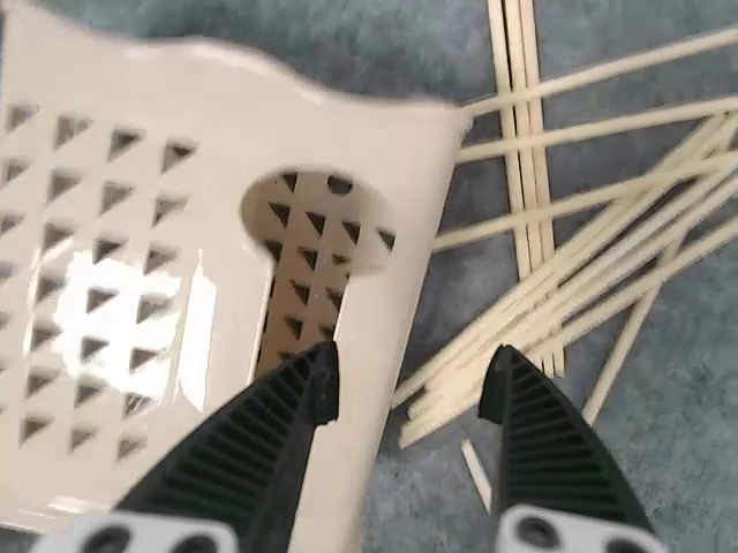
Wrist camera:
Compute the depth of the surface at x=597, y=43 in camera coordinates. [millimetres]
Approximately 241 millimetres.
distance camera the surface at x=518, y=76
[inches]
It's about 9.5 inches away.
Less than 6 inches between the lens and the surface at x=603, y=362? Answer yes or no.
No
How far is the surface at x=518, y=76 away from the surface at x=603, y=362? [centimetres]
About 14.3 centimetres.
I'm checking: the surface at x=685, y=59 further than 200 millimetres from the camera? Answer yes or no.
Yes
